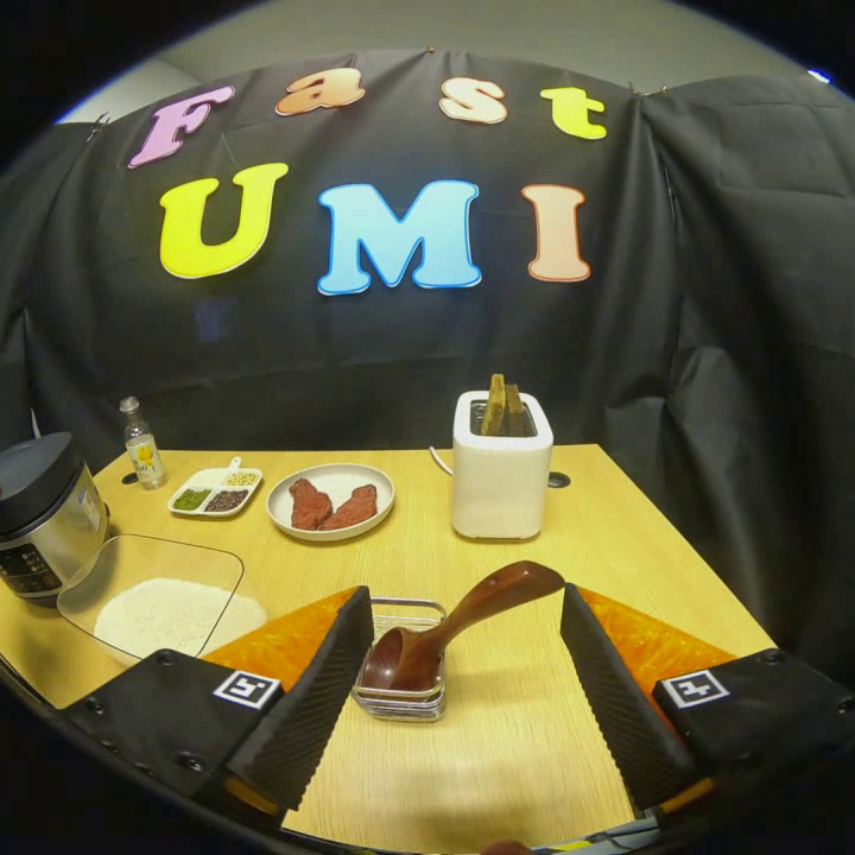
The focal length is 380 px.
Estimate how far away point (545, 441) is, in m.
0.440
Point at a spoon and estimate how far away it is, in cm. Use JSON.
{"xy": [410, 657], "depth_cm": 21.2}
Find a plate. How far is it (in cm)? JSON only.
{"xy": [336, 479], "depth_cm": 62.2}
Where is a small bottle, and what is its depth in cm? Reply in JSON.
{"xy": [157, 470], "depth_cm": 55.1}
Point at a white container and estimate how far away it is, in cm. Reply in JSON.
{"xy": [499, 485], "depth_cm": 45.6}
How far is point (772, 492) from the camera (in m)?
0.594
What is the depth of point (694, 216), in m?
0.714
